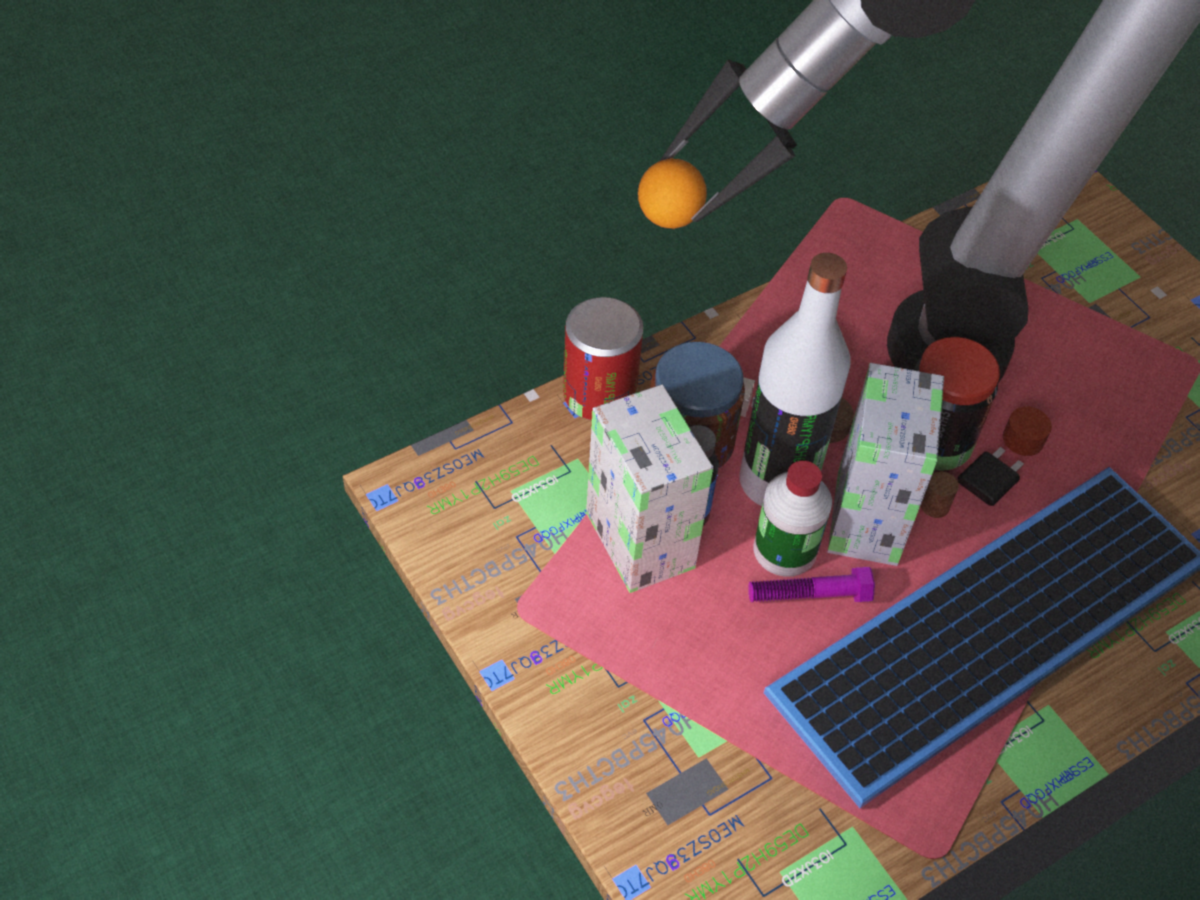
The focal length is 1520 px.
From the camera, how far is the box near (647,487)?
Approx. 1.27 m.

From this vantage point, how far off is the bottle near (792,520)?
Approx. 1.35 m.

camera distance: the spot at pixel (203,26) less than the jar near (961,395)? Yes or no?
No.

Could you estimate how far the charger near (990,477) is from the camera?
Approx. 1.48 m.

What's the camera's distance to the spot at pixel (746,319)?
Approx. 1.60 m.

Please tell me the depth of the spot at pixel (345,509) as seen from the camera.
Approx. 2.24 m.

